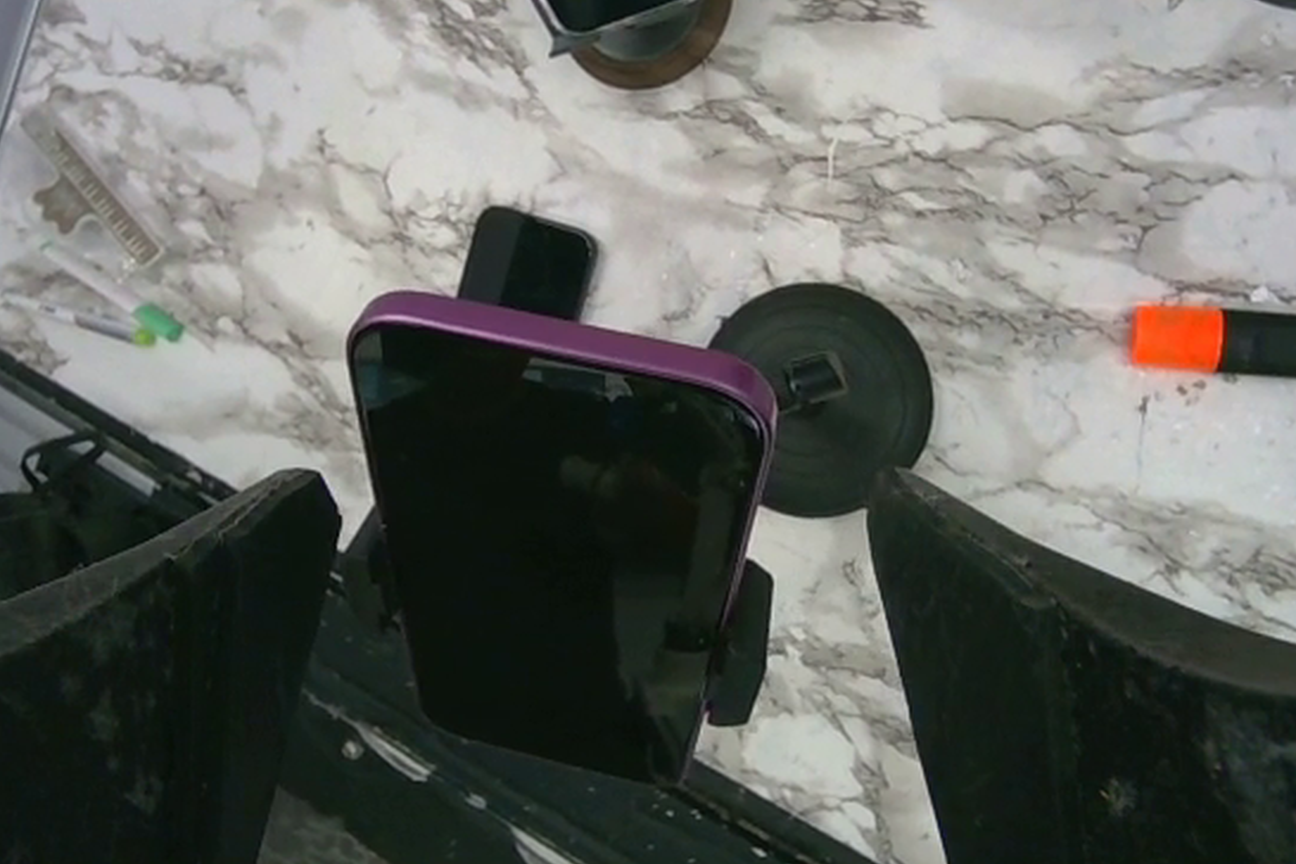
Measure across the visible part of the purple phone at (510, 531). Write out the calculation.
Real size ≈ 6.8 cm
Edges: (378, 504), (736, 578)
Size in the image = √((736 − 378)² + (578 − 504)²) = 366 px
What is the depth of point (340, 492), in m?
0.542
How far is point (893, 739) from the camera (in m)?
0.442
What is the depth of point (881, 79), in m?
0.444
